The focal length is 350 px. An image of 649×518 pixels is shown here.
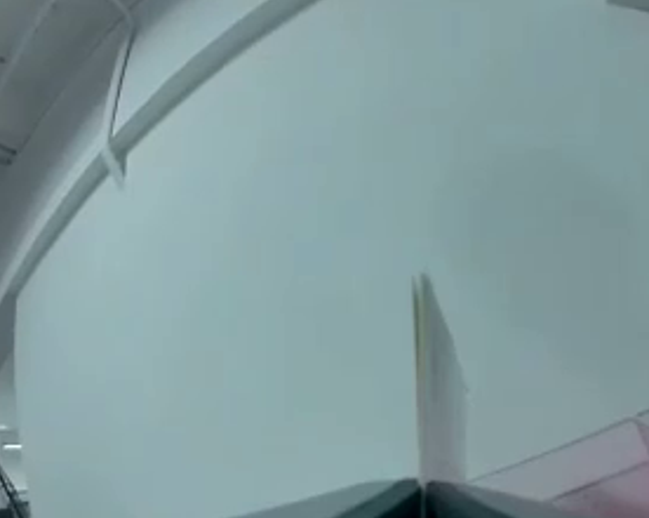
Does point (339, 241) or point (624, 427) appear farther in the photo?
point (339, 241)

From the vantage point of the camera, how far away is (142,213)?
929 millimetres

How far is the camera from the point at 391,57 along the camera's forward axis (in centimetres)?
61.7

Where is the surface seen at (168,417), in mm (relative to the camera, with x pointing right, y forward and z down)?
(-319, 668, 293)

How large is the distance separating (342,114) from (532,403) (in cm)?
55.5

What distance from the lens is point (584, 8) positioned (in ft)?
1.44

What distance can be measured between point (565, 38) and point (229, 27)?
789 mm

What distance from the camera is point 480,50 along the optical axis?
1.697 feet

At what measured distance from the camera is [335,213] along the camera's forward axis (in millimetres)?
567

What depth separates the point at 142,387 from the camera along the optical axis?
29.17 inches

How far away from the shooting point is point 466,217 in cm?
44.0

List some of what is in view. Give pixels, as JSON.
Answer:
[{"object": "notebook", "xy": [431, 380]}]

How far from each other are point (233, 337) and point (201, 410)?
150mm

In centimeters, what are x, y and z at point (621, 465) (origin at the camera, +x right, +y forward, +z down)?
(27.0, 22.0, 19.4)

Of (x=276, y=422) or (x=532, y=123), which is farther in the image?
(x=276, y=422)

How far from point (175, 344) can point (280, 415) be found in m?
0.30

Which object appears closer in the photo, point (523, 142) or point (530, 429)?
point (530, 429)

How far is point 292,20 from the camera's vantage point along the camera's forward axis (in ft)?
2.79
